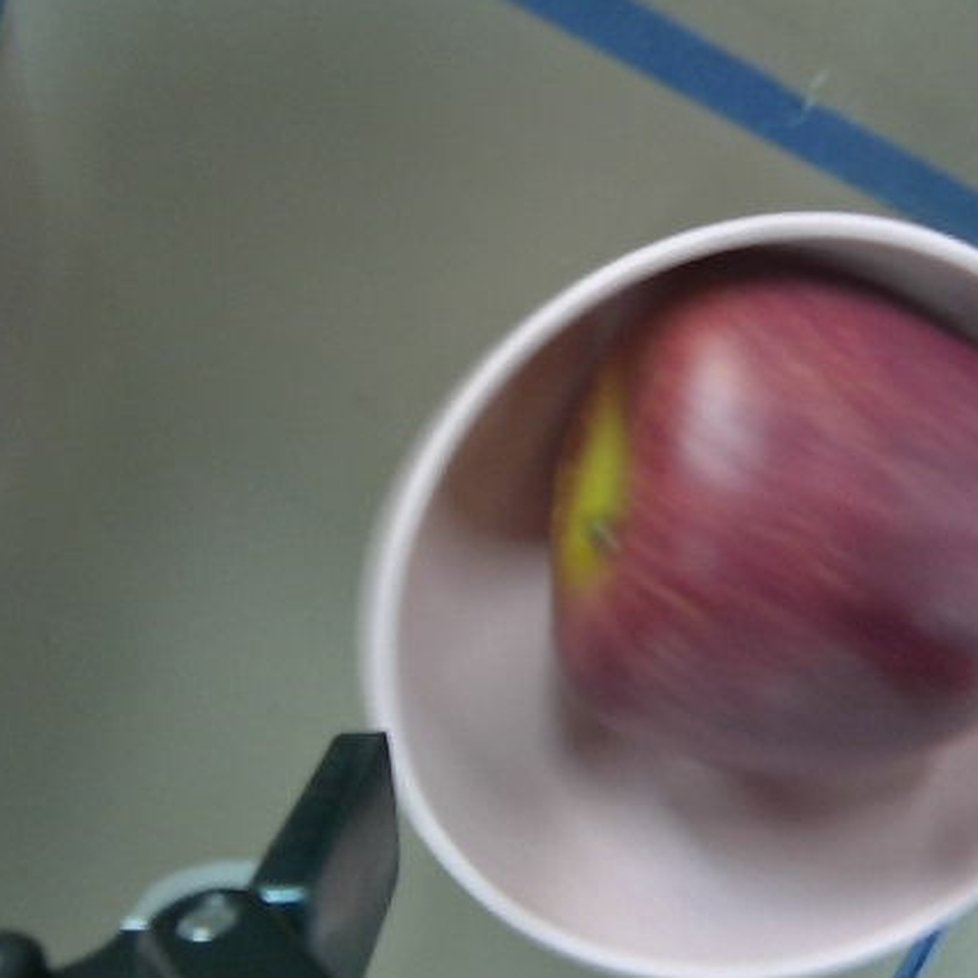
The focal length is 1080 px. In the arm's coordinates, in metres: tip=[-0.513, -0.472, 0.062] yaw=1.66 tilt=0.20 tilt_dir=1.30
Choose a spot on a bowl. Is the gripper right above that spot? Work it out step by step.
Bowl: pixel (659, 868)
Going straight down, the gripper lands at: (713, 768)
Error right in the image: about -0.006 m
Error up in the image: about -0.029 m
Image right, in the arm's axes = (cos(yaw), sin(yaw)) = (cos(1.66), sin(1.66)) = (-0.089, 0.996)
Image up, in the arm's axes = (-sin(yaw), cos(yaw)) = (-0.996, -0.089)
Move = error right * image right + error up * image up = -0.006 * (-0.089, 0.996) + (-0.029) * (-0.996, -0.089) = (0.029, -0.003) m
Goal = tip + move = (-0.513, -0.472) + (0.029, -0.003) = (-0.484, -0.475) m
Distance to move = sqrt(0.029^2 + (-0.003)^2) = 0.029 m
Lined up (within 0.02 m)? 0.029 >= 0.02, so no
